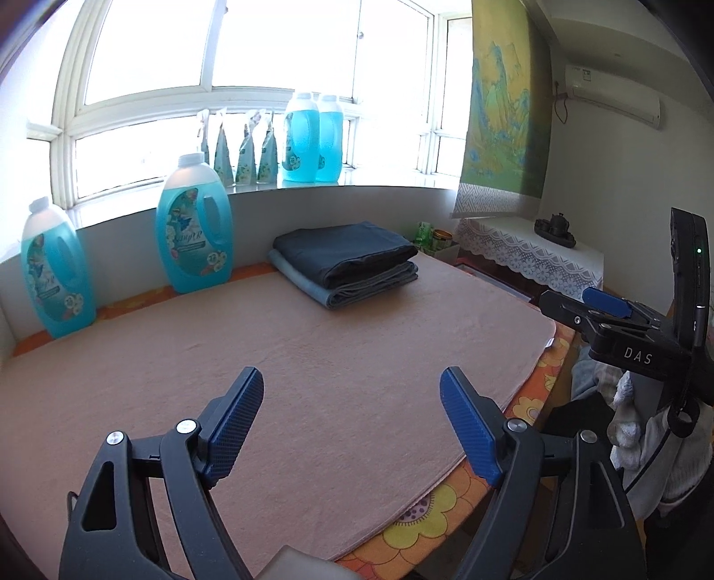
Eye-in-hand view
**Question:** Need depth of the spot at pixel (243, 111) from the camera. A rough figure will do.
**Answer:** 100 centimetres

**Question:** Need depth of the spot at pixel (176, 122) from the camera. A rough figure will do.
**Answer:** 86 centimetres

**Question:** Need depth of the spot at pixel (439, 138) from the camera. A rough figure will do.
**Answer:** 173 centimetres

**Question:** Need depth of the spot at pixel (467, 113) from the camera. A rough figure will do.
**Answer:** 80 centimetres

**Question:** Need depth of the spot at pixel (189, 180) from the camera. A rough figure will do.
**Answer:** 40 centimetres

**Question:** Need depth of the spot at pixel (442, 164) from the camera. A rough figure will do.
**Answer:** 177 centimetres

